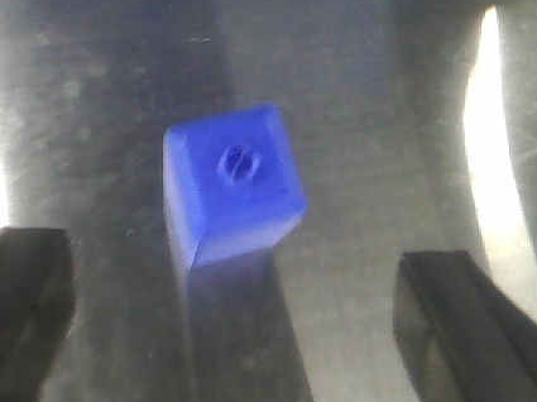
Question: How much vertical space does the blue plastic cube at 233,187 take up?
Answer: I'd say 7.2 centimeters.

